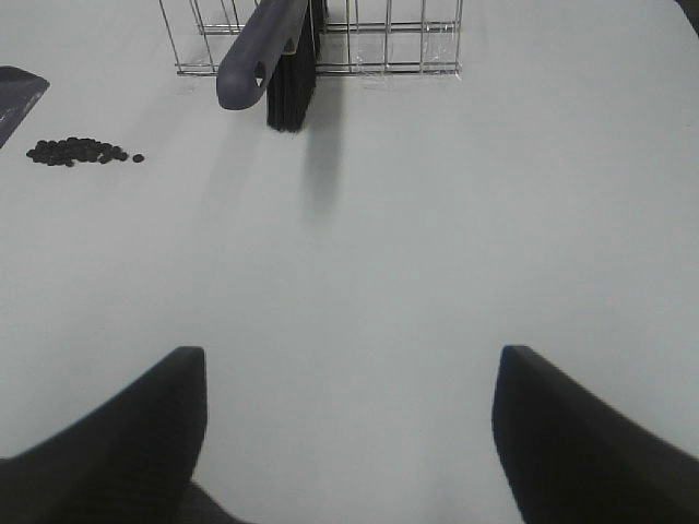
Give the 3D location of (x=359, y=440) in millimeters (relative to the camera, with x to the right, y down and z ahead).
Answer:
(6, 121, 337)

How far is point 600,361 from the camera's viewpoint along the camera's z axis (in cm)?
36.1

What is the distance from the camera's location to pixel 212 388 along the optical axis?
363 mm

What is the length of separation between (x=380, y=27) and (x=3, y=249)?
0.438m

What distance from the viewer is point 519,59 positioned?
0.571 metres

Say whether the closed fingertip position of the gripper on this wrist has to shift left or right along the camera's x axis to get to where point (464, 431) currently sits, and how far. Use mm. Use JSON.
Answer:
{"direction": "right", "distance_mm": 70}

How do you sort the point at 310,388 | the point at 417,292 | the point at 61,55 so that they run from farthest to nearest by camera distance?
the point at 61,55 → the point at 417,292 → the point at 310,388

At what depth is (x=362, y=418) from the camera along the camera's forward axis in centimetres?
34.6

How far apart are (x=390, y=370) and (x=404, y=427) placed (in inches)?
1.51

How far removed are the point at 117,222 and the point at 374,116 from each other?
25.1 cm

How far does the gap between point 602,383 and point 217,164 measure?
0.354 metres

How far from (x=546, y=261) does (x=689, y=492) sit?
362 mm

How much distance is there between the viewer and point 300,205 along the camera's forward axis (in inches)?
18.11

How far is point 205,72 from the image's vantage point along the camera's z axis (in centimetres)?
58.7

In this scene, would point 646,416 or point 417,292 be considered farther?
point 417,292

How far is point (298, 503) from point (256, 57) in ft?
0.904

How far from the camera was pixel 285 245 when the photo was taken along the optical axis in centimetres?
43.4

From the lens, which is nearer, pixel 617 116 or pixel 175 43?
pixel 617 116

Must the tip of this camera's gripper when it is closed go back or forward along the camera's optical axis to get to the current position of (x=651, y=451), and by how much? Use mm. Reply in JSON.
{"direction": "back", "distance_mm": 42}

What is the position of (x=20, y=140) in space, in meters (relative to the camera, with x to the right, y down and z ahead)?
(-0.316, -0.099, 0.530)

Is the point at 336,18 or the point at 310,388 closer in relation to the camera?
the point at 310,388

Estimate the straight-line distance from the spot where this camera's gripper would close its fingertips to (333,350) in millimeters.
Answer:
259

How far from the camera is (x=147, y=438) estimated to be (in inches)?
3.44

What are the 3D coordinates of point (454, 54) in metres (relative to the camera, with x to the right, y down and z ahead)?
(0.112, -0.202, 0.585)

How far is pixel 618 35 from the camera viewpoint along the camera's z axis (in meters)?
0.587

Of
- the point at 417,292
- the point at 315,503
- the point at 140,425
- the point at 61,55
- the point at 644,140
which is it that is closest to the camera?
the point at 140,425

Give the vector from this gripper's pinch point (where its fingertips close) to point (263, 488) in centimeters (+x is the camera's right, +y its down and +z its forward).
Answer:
(-5.1, 11.3, 20.3)
